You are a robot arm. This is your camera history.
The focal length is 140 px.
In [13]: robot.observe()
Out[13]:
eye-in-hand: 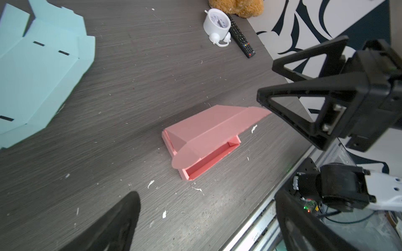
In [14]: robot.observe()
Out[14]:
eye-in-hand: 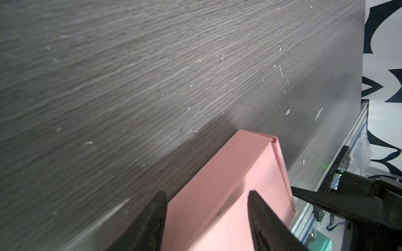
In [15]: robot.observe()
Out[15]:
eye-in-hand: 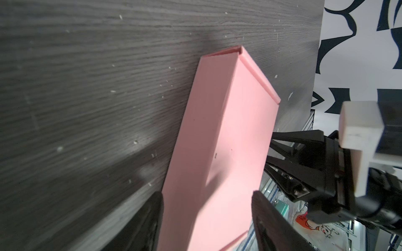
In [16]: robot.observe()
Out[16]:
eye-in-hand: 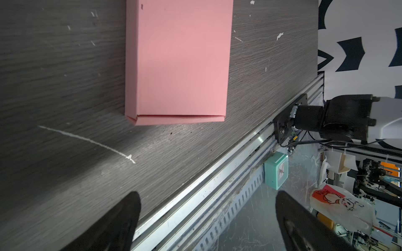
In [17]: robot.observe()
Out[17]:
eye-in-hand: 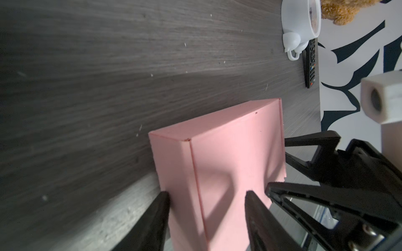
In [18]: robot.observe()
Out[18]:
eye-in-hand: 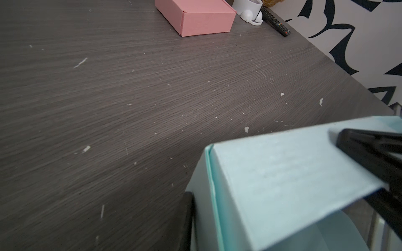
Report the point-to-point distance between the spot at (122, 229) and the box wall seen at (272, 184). Best guess: 12.3 centimeters.
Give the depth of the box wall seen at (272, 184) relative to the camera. 6.4 centimeters or so.
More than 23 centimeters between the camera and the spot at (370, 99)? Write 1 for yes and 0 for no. 1
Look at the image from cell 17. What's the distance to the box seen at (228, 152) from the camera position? I'd say 8.7 centimeters.
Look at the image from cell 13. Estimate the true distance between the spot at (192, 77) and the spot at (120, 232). Approximately 37.1 centimeters.
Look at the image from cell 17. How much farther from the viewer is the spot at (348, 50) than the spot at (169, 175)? Estimated 34.8 centimeters.
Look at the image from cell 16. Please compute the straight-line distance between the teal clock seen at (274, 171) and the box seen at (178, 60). roughly 29.4 centimeters
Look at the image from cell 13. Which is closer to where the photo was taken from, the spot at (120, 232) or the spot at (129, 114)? The spot at (120, 232).
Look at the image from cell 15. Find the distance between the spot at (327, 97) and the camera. Around 57.1 centimeters.
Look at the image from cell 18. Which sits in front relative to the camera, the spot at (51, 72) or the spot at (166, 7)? The spot at (51, 72) is closer to the camera.
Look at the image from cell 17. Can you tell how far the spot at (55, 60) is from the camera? Estimated at 7.9 centimeters.
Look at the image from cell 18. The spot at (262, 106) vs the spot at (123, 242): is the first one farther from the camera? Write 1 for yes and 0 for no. 1
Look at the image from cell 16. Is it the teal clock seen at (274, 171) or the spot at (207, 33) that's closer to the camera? The spot at (207, 33) is the nearer one.
